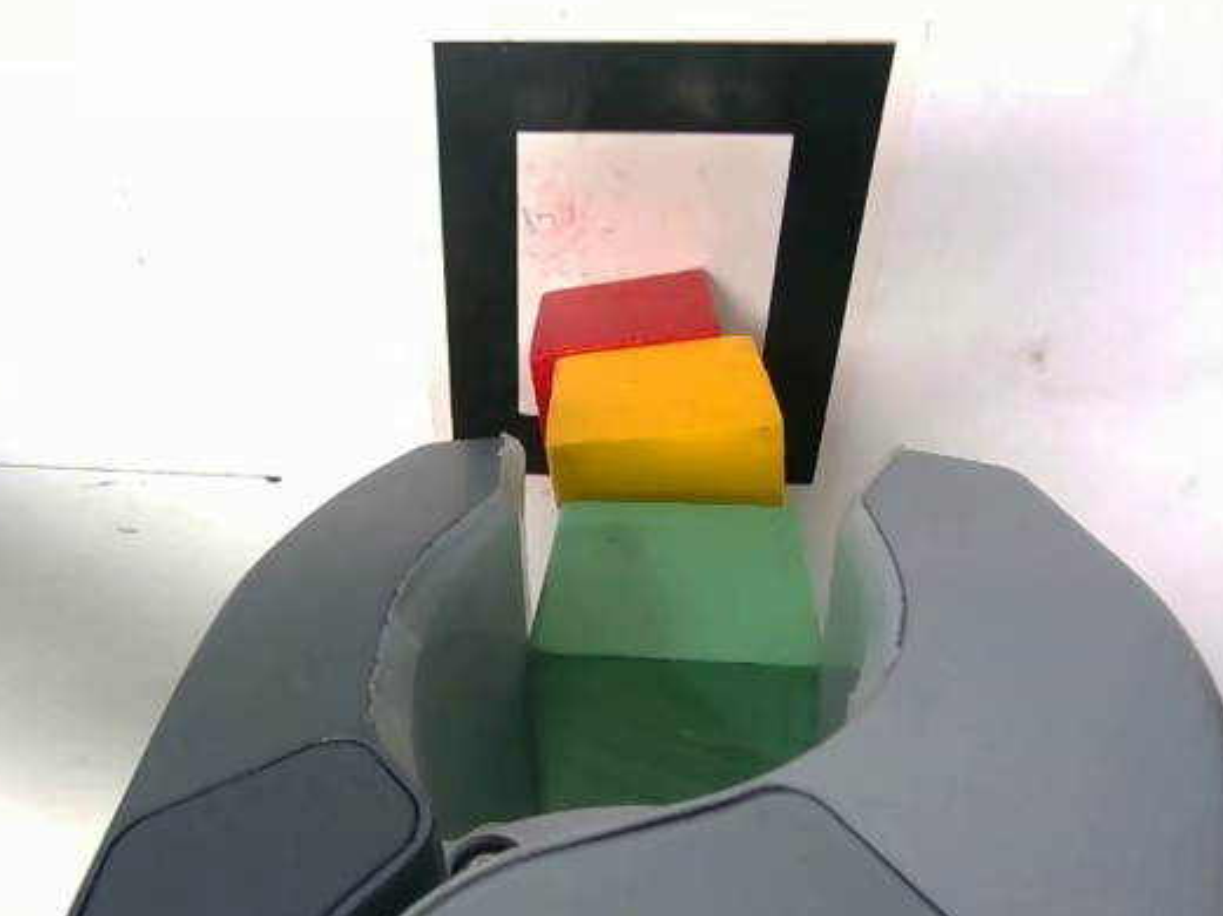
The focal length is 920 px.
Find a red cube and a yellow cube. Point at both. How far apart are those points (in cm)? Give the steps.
Red cube: at (649, 308), depth: about 20.2 cm
Yellow cube: at (674, 423), depth: about 15.6 cm
Gap in the image plane: about 3.1 cm
Depth gap = 20.2 - 15.6 = 4.6 cm
Distance = sqrt(gap in the image plane^2 + depth gap^2) = sqrt(3.1^2 + 4.6^2) = 5.5 cm
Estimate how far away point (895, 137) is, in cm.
19.9
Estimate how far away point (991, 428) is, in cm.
23.3
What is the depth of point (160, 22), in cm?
19.9
